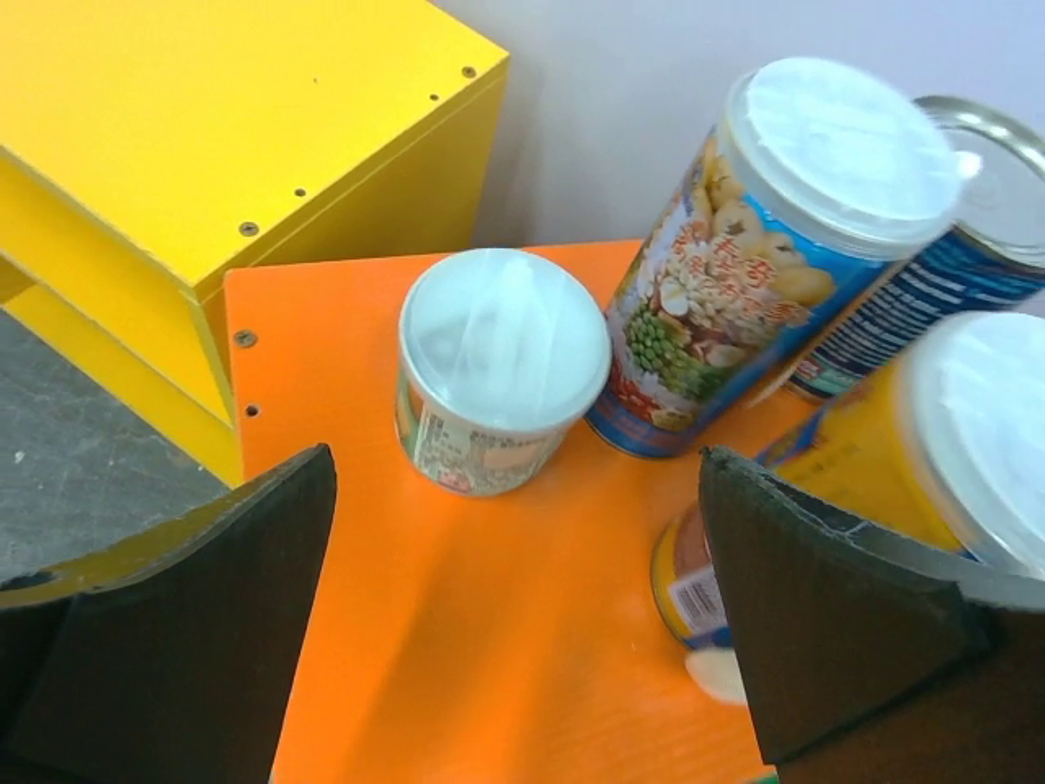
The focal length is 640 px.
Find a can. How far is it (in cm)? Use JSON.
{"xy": [822, 180], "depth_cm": 15.1}
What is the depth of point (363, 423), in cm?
24.9
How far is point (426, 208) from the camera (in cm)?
41.0
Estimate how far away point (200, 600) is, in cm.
8.8
